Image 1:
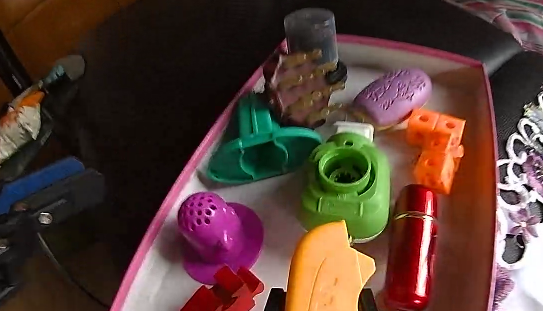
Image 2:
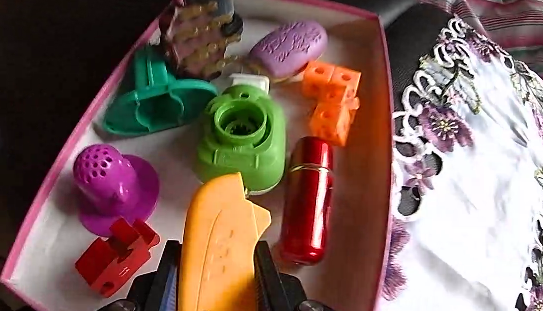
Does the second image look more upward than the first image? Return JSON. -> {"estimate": "no"}
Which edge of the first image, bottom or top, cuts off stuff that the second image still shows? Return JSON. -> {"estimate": "bottom"}
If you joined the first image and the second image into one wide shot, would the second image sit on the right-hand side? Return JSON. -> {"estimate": "yes"}
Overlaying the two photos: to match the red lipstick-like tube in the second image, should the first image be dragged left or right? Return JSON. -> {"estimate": "left"}
